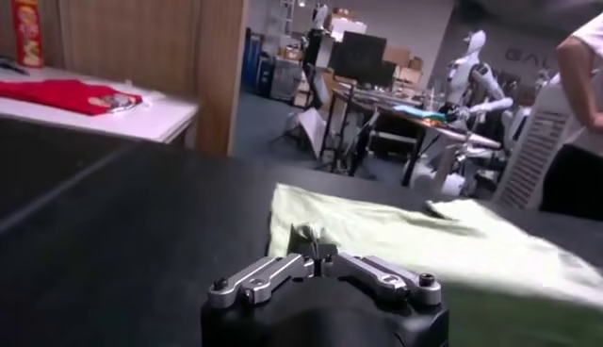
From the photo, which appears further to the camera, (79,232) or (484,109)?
(484,109)

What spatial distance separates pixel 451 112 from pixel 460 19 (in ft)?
17.368

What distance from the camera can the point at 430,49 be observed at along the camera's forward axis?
7.050 metres

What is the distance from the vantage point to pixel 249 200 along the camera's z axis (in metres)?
0.507

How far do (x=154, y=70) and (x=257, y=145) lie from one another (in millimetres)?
2082

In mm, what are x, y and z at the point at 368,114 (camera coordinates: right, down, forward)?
(499, -449, 2319)

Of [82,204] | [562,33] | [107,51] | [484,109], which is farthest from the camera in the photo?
[562,33]

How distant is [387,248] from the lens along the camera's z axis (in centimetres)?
45.0

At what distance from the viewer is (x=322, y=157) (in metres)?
3.484

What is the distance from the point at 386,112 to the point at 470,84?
111.0 centimetres

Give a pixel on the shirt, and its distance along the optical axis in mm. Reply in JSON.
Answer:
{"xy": [424, 236], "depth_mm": 513}

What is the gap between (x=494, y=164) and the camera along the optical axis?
1638mm

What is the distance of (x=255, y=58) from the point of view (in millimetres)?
7451

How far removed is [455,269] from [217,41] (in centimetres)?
108.8

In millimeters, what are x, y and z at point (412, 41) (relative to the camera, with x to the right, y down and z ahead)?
(2518, -3050, 7045)

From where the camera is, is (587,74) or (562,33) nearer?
(587,74)

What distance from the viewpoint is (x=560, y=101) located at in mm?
1304

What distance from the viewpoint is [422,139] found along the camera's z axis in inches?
99.16
